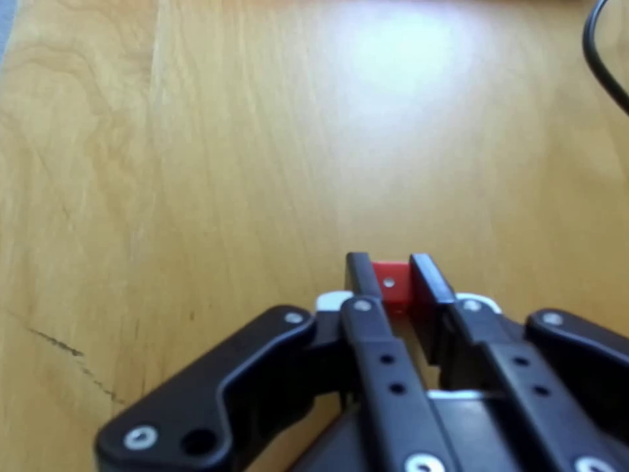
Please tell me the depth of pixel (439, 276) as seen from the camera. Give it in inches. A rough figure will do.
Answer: 6 inches
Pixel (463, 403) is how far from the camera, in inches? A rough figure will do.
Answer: 4 inches
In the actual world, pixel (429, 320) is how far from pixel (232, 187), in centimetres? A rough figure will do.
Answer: 10 centimetres
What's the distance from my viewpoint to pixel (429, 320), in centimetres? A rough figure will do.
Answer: 14 centimetres
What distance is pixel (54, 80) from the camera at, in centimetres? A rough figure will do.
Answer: 21 centimetres
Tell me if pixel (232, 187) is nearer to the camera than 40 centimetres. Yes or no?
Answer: Yes
